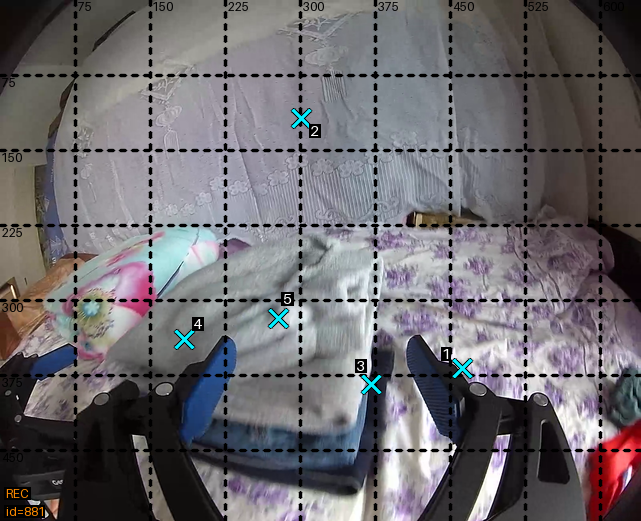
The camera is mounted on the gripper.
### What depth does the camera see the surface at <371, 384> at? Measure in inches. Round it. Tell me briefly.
Close to 8 inches.

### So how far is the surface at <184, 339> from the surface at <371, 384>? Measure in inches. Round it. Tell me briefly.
I'd say 7 inches.

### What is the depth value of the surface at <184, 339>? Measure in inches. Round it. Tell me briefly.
I'd estimate 7 inches.

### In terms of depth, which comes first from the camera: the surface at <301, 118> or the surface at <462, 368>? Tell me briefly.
It looks like the surface at <462, 368> is nearer.

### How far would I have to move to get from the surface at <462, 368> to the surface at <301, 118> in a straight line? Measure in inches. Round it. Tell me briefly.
Straight line: 21 inches.

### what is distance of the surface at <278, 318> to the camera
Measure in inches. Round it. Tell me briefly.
Somewhere near 6 inches.

